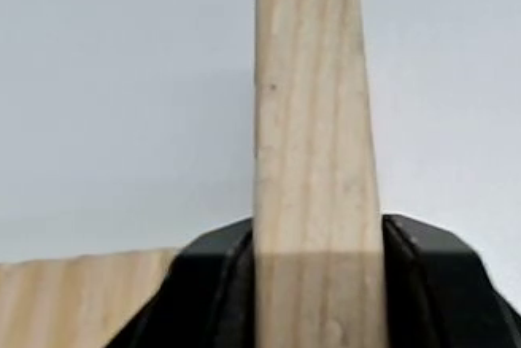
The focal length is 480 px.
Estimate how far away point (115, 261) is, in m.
0.09
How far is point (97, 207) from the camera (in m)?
0.12
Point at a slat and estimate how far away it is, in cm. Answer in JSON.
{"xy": [307, 59], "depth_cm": 9.3}
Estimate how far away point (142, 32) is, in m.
0.14
